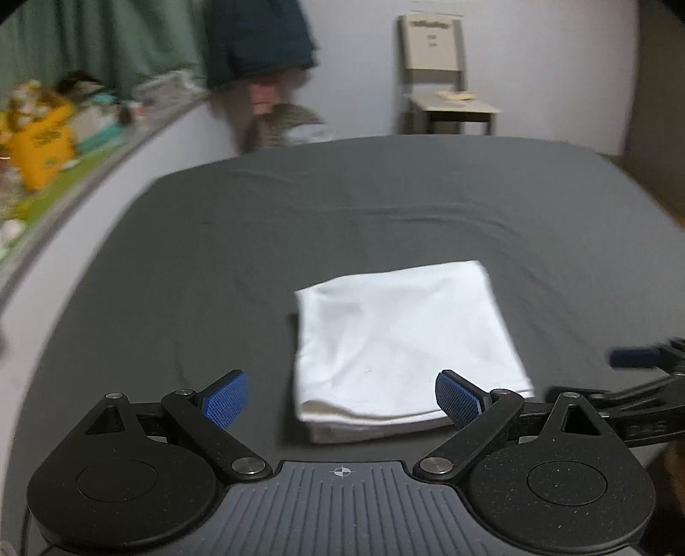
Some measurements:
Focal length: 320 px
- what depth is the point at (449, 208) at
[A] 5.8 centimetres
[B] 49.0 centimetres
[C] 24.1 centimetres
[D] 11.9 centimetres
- [B]
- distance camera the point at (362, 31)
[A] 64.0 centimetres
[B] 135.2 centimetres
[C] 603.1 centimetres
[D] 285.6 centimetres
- [B]
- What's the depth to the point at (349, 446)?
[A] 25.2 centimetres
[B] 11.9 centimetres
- [A]
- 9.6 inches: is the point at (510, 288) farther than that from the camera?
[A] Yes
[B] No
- [A]
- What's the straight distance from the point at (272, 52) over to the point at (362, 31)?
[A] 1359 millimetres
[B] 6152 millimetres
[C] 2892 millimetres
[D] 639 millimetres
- [D]
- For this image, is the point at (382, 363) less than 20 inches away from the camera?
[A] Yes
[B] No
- [A]
